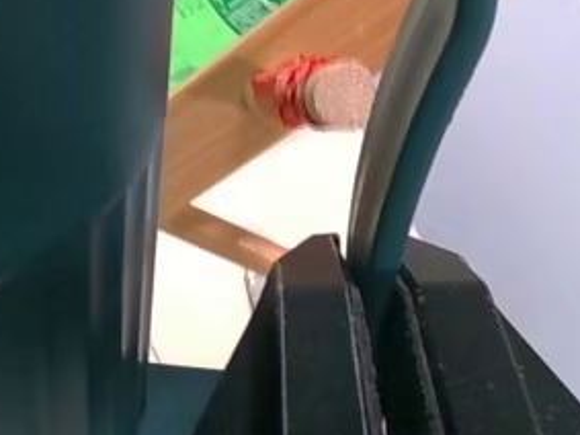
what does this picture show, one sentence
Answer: A close-up from a gripper camera, with black jaws around a curved teal and grey piece and light wooden bars in the background.
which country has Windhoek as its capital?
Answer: Namibia
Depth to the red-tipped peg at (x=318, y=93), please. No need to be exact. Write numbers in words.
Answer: eighteen centimetres
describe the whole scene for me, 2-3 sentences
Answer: A dark two-jaw gripper comes up from the bottom of the frame, with a curved teal and grey strip running up from between its jaws. A large, blurry dark teal object fills the left side. Behind them are a light wooden frame or ledge, a short tan cylinder with red around it, a bright green patch and pale surfaces.
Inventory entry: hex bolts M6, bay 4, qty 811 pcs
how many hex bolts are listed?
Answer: 811 pcs
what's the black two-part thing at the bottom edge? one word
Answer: Gripper
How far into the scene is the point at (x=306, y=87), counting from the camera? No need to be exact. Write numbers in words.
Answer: eighteen centimetres
